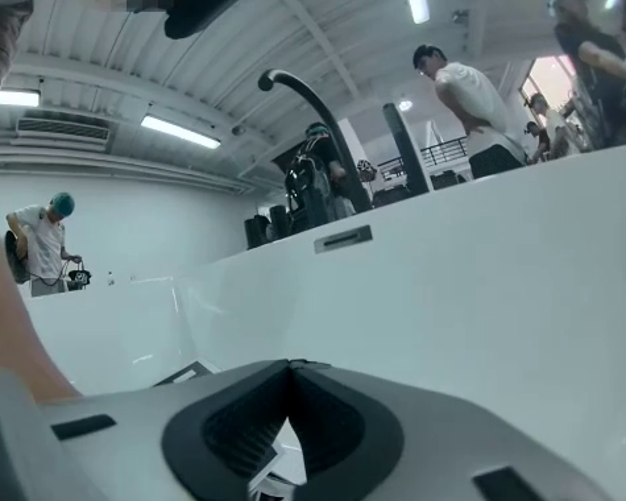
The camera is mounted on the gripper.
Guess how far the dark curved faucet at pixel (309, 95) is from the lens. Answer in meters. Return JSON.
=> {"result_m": 0.350}
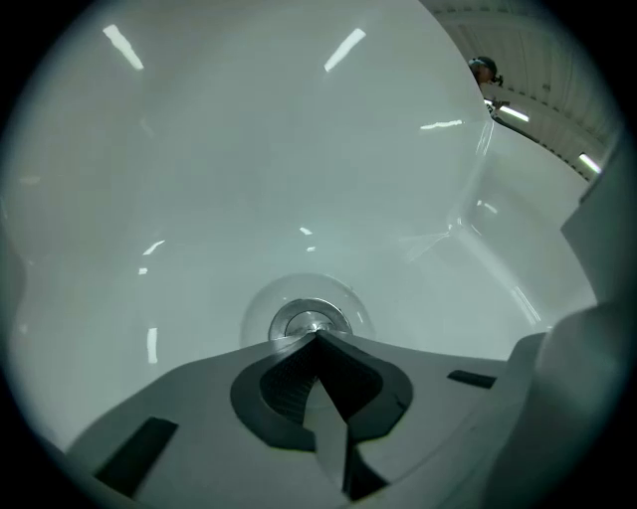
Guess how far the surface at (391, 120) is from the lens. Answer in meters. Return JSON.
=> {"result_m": 0.363}
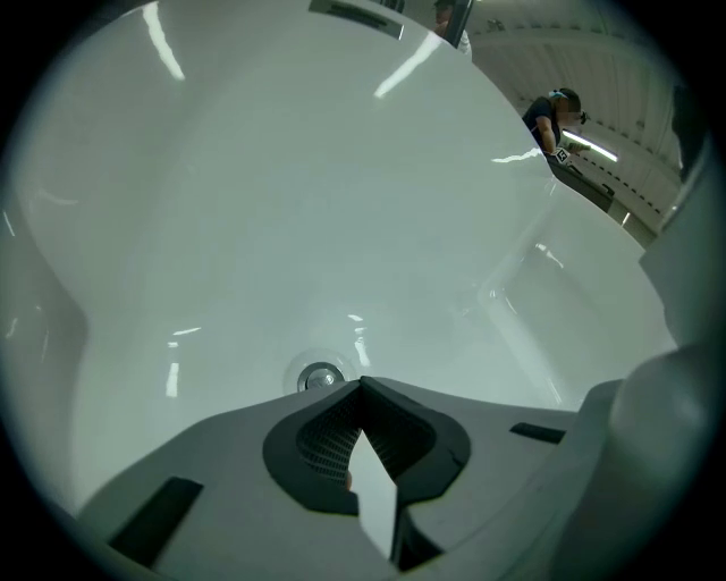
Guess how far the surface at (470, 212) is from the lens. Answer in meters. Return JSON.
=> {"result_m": 0.403}
